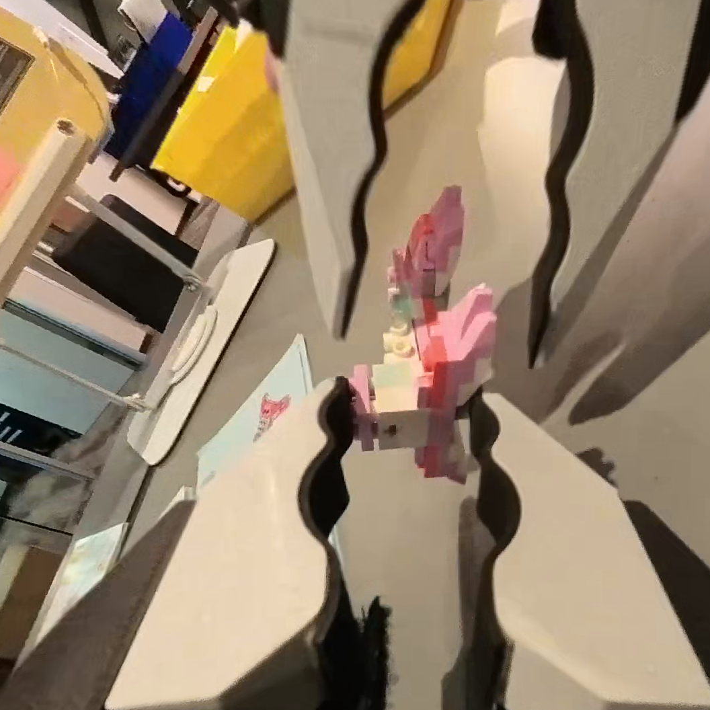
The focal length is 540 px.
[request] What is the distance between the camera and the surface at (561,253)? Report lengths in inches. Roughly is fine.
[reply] 5 in.
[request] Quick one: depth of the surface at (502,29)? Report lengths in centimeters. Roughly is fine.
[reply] 37 cm.
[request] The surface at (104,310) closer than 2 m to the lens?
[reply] No.
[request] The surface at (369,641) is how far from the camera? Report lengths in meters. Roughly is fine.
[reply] 0.18 m.
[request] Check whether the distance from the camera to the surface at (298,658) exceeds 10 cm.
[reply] No.
